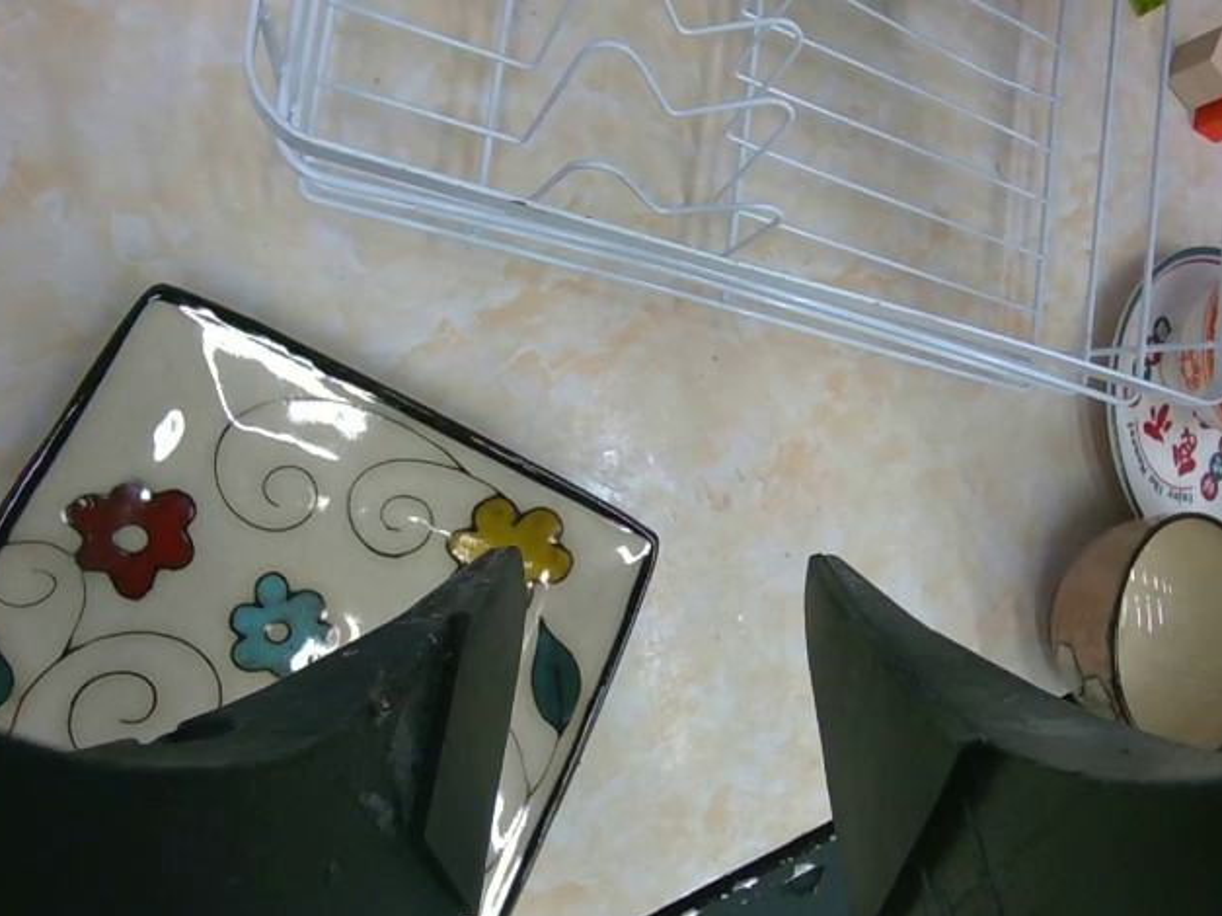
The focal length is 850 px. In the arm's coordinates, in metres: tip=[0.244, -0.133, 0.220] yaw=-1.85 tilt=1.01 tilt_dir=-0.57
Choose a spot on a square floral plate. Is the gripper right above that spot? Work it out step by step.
Square floral plate: pixel (252, 501)
Going straight down, the gripper lands at: (440, 551)
Error right in the picture ≈ -0.069 m
Error up in the picture ≈ 0.018 m
Picture right, in the arm's axes = (cos(yaw), sin(yaw)) = (cos(-1.85), sin(-1.85)) = (-0.276, -0.961)
Picture up, in the arm's axes = (-sin(yaw), cos(yaw)) = (0.961, -0.276)
Move = error right × picture right + error up × picture up = -0.069 × (-0.276, -0.961) + 0.018 × (0.961, -0.276) = (0.036, 0.061) m
Goal = tip + move = (0.244, -0.133) + (0.036, 0.061) = (0.280, -0.072) m
Length of the move = √(0.036² + 0.061²) = 0.071 m
Lined up (within 0.02 m)? 0.071 ≥ 0.02, so no
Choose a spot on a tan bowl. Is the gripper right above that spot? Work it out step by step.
Tan bowl: pixel (1158, 603)
Going straight down, the gripper lands at: (440, 551)
Error right in the picture ≈ 0.382 m
Error up in the picture ≈ -0.031 m
Picture right, in the arm's axes = (cos(yaw), sin(yaw)) = (cos(-1.85), sin(-1.85)) = (-0.276, -0.961)
Picture up, in the arm's axes = (-sin(yaw), cos(yaw)) = (0.961, -0.276)
Move = error right × picture right + error up × picture up = 0.382 × (-0.276, -0.961) + (-0.031) × (0.961, -0.276) = (-0.135, -0.359) m
Goal = tip + move = (0.244, -0.133) + (-0.135, -0.359) = (0.109, -0.492) m
Length of the move = √((-0.135)² + (-0.359)²) = 0.384 m
Lined up (within 0.02 m)? 0.384 ≥ 0.02, so no
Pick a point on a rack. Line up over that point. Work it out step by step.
Rack: pixel (768, 156)
Going straight down, the gripper lands at: (440, 551)
Error right in the picture ≈ 0.151 m
Error up in the picture ≈ 0.189 m
Picture right, in the arm's axes = (cos(yaw), sin(yaw)) = (cos(-1.85), sin(-1.85)) = (-0.276, -0.961)
Picture up, in the arm's axes = (-sin(yaw), cos(yaw)) = (0.961, -0.276)
Move = error right × picture right + error up × picture up = 0.151 × (-0.276, -0.961) + 0.189 × (0.961, -0.276) = (0.140, -0.197) m
Goal = tip + move = (0.244, -0.133) + (0.140, -0.197) = (0.384, -0.330) m
Length of the move = √(0.140² + (-0.197)²) = 0.242 m
Lined up before the move (within 0.02 m)? 0.242 ≥ 0.02, so no
